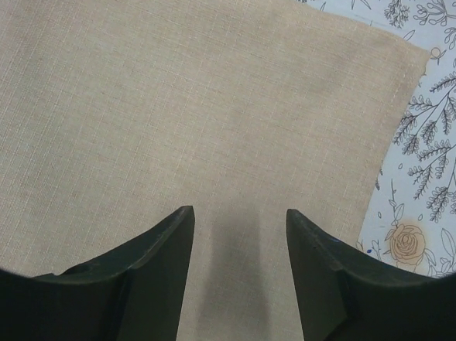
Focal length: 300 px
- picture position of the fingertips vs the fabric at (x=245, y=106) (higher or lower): lower
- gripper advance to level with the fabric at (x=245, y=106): 2.9 inches
